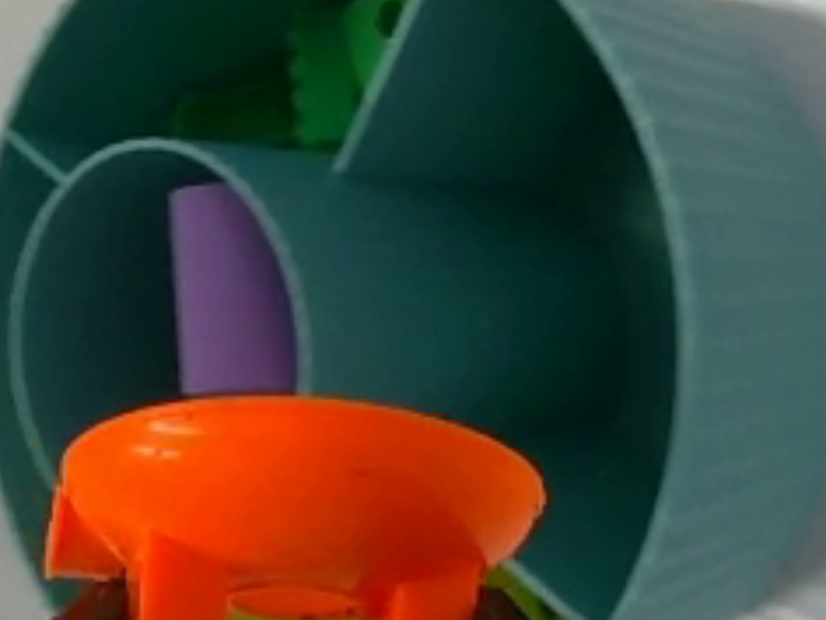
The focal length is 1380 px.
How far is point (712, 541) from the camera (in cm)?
20.3
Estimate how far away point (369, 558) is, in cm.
12.7
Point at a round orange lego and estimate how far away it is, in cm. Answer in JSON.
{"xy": [313, 509], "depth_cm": 12.2}
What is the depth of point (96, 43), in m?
0.25
